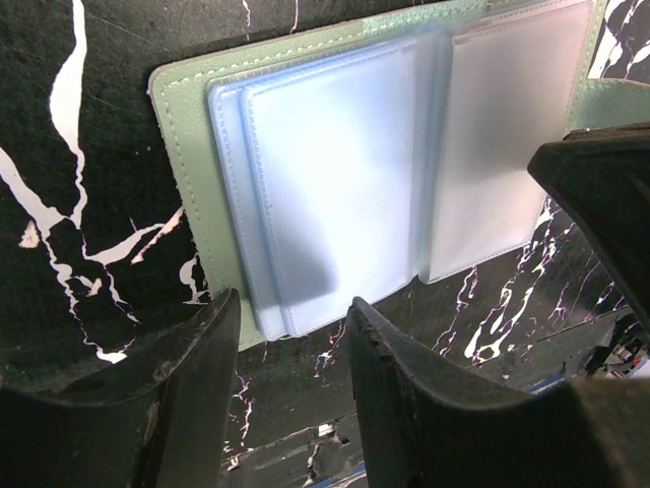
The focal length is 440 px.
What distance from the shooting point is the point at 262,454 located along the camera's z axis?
0.729ft

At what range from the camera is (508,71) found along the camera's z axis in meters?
0.15

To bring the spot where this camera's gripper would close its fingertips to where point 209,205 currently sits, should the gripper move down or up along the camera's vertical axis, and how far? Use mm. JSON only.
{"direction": "up", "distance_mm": 30}

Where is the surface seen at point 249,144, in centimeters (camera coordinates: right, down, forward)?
(-2.1, -2.7, 11.9)

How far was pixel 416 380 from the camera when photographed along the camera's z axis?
0.246ft

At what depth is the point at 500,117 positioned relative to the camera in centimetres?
15.9

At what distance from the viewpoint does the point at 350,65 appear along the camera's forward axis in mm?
122

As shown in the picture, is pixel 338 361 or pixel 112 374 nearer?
pixel 112 374

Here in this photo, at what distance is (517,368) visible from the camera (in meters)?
0.33

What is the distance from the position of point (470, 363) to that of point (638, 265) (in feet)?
0.53

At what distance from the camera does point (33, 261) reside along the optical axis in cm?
11.0

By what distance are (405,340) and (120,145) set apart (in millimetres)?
83

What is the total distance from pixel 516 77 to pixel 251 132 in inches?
3.78

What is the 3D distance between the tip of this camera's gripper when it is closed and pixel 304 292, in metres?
0.01

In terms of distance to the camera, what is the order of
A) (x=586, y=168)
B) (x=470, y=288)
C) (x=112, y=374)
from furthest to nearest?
1. (x=470, y=288)
2. (x=586, y=168)
3. (x=112, y=374)

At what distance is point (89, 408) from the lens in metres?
0.04

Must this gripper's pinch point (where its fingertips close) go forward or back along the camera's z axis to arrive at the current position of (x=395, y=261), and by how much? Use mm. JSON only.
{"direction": "forward", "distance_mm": 28}

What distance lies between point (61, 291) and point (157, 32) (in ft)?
0.24

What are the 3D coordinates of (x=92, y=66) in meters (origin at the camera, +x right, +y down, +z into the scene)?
(-0.052, -0.039, 0.094)

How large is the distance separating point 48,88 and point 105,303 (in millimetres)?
63

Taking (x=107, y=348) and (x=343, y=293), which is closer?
(x=107, y=348)

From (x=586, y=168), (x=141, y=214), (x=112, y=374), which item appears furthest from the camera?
(x=586, y=168)

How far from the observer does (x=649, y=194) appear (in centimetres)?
12.8

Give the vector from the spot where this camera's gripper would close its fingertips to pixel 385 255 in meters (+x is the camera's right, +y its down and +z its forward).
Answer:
(0.035, -0.015, 0.022)

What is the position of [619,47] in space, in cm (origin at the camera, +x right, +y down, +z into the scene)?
(11.8, -7.9, 18.3)

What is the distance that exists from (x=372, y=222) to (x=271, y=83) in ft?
0.21

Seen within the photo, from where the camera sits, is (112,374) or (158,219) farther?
(158,219)
